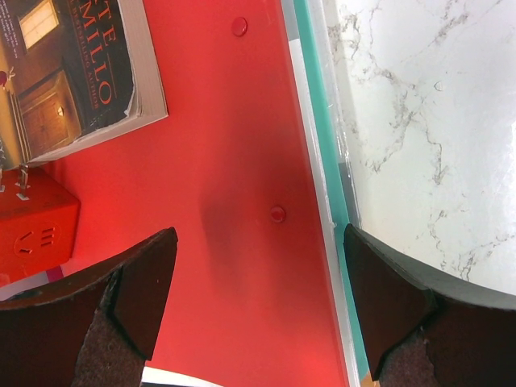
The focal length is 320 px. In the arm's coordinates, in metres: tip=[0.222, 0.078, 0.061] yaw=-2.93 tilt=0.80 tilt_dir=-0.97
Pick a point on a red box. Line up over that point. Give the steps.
Red box: at (38, 226)
Where the gripper would land: (265, 229)
Offset right in the image ≈ -0.168 m
Offset up in the image ≈ -0.012 m
Image right, in the arm's axes = (cos(yaw), sin(yaw)) = (cos(-2.93), sin(-2.93)) = (-0.978, -0.210)
Image up, in the arm's axes = (-sin(yaw), cos(yaw)) = (0.210, -0.978)
Move = offset right * image right + offset up * image up = -0.168 * (-0.978, -0.210) + (-0.012) * (0.210, -0.978) = (0.162, 0.047) m
Target = tip + move = (0.222, 0.078) + (0.162, 0.047) = (0.384, 0.125) m
Distance to move = sqrt(0.162^2 + 0.047^2) = 0.169 m
Lined up to begin with (within 0.02 m)? 0.169 >= 0.02, so no
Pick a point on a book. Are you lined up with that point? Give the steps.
Book: at (81, 86)
Where the gripper would land: (265, 229)
Offset right in the image ≈ -0.112 m
Offset up in the image ≈ 0.076 m
Image right, in the arm's axes = (cos(yaw), sin(yaw)) = (cos(-2.93), sin(-2.93)) = (-0.978, -0.210)
Image up, in the arm's axes = (-sin(yaw), cos(yaw)) = (0.210, -0.978)
Move = offset right * image right + offset up * image up = -0.112 * (-0.978, -0.210) + 0.076 * (0.210, -0.978) = (0.125, -0.051) m
Target = tip + move = (0.222, 0.078) + (0.125, -0.051) = (0.347, 0.027) m
Distance to move = sqrt(0.125^2 + (-0.051)^2) = 0.135 m
Lined up (within 0.02 m)? 0.135 >= 0.02, so no
